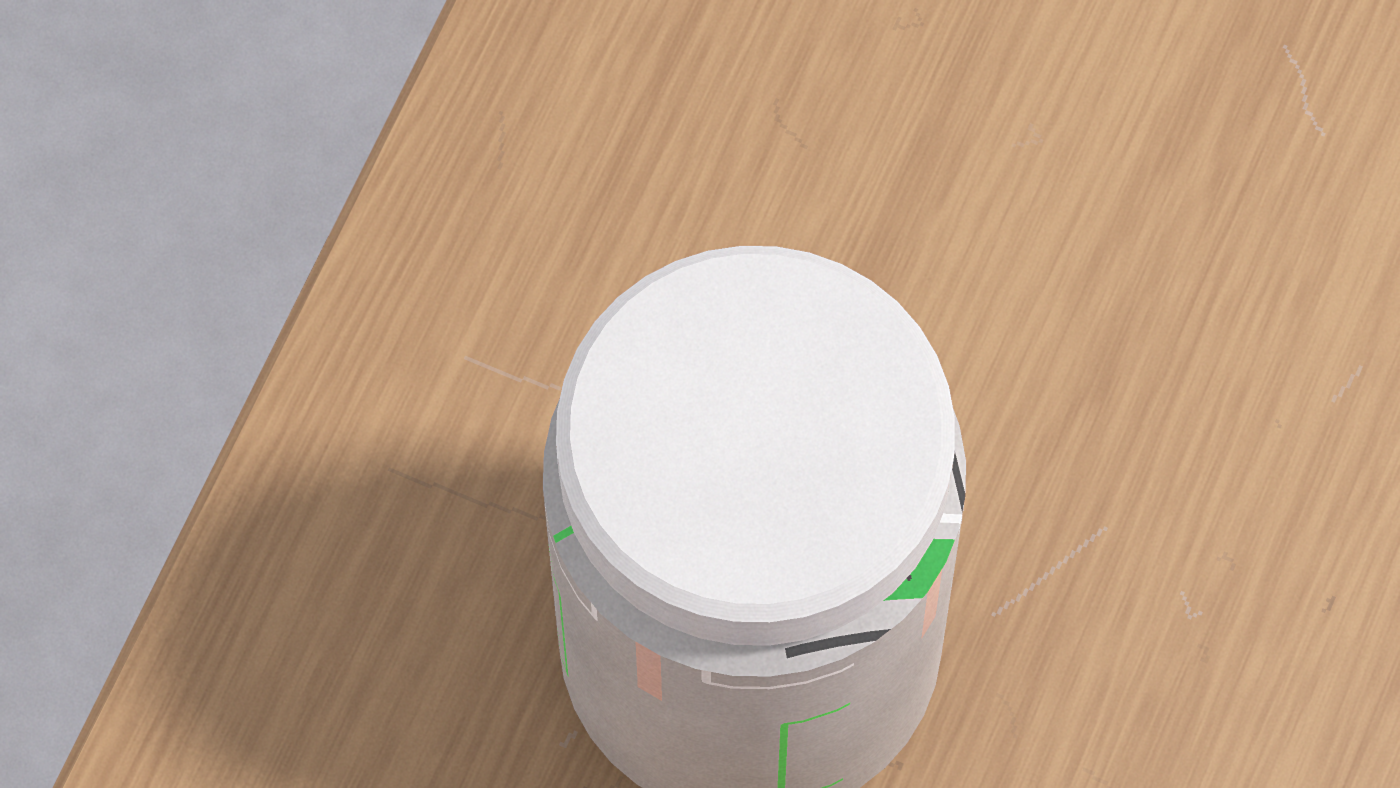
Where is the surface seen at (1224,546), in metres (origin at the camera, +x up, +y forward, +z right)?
(-0.024, 0.788, 0.084)

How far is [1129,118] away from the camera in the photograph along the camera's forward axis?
2.668 ft

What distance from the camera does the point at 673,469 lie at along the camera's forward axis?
682mm

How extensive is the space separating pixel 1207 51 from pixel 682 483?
0.574ft

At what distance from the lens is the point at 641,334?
0.689 metres

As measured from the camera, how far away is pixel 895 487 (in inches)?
26.83

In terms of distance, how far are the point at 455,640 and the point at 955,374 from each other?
0.092 metres

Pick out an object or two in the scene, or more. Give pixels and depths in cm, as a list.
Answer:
- jar (753,523): 68.0 cm

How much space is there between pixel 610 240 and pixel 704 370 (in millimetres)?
122

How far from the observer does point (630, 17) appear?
820mm

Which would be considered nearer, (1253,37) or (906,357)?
(906,357)

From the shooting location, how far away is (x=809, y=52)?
81.7 centimetres

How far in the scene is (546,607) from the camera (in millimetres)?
785

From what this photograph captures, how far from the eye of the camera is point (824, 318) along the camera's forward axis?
2.263ft

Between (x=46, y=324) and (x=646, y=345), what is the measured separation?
1000 mm

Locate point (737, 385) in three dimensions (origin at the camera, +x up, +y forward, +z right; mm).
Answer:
(1, 686, 5)

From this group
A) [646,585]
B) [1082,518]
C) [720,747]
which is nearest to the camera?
[646,585]

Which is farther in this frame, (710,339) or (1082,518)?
(1082,518)
